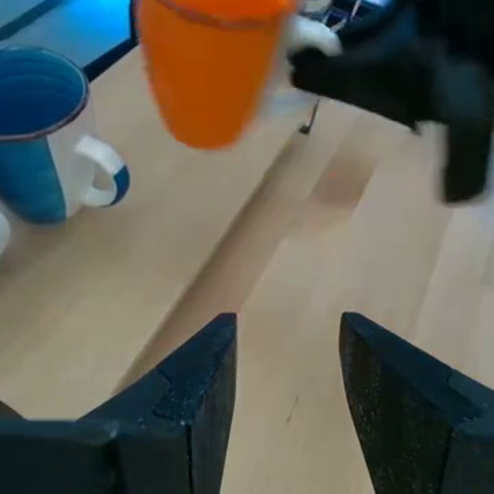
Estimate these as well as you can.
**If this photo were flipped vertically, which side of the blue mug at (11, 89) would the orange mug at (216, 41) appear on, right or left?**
Right

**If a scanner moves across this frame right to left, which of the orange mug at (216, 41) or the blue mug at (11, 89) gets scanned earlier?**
The orange mug

